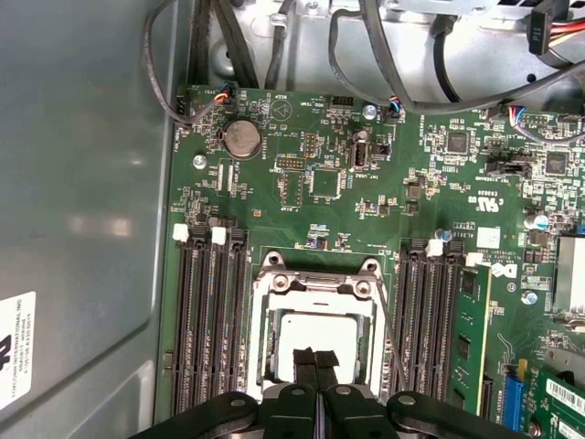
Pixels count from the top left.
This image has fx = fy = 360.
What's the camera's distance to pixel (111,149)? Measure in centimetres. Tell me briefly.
14cm or so.
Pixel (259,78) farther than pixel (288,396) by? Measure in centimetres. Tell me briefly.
Close to 11cm.
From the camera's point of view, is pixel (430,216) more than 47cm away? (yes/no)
No.
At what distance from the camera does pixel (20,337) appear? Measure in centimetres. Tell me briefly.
Somewhere near 10cm.
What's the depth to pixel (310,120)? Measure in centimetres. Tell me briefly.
I'd say 21cm.
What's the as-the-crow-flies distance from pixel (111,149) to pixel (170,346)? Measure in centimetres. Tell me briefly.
Around 12cm.
